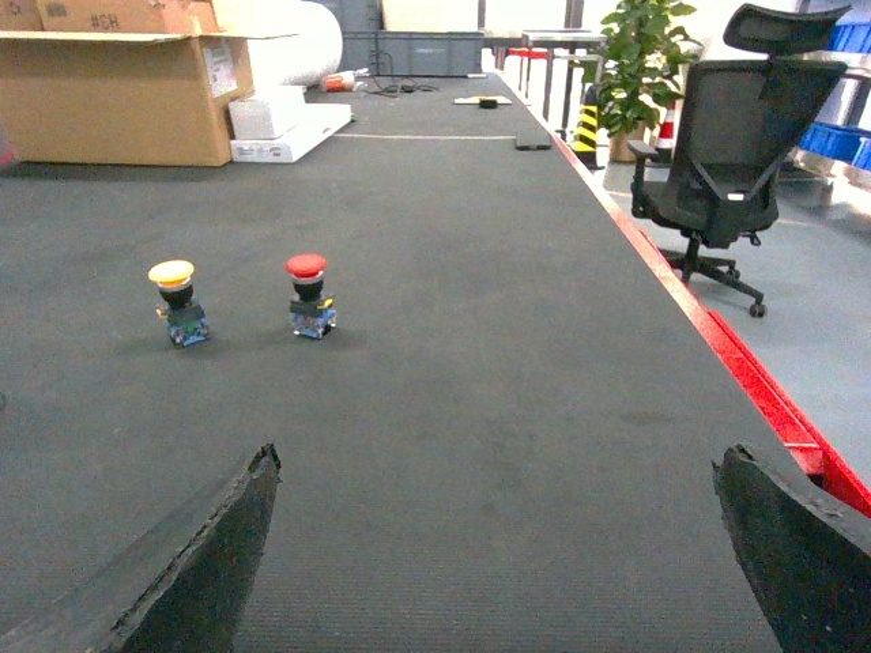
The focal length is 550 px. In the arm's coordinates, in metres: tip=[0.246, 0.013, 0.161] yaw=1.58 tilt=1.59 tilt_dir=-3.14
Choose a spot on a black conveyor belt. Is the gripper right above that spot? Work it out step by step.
Black conveyor belt: at (509, 421)
Spot straight below the gripper: below the image
Offset right in the image ≈ 0.043 m
Offset up in the image ≈ 0.281 m
Image right, in the arm's axes = (cos(yaw), sin(yaw)) = (cos(1.58), sin(1.58)) = (-0.009, 1.000)
Image up, in the arm's axes = (-sin(yaw), cos(yaw)) = (-1.000, -0.009)
Move = offset right · image right + offset up · image up = 0.043 · (-0.009, 1.000) + 0.281 · (-1.000, -0.009) = (-0.281, 0.040) m
Target = tip + move = (0.246, 0.013) + (-0.281, 0.040) = (-0.035, 0.053) m
Length of the move = √((-0.281)² + 0.040²) = 0.284 m
Lined up (within 0.02 m)? 0.284 ≥ 0.02, so no
